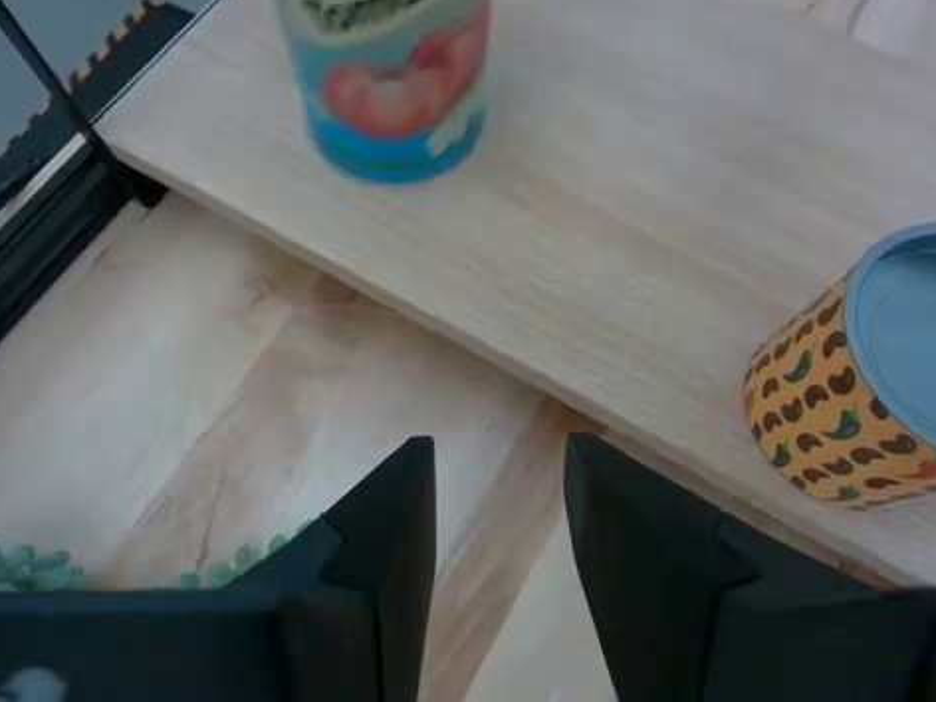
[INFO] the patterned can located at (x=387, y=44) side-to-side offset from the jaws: 1.0 inches to the left.
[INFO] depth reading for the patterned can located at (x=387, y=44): 7.1 inches.
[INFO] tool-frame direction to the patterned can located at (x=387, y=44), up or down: Up.
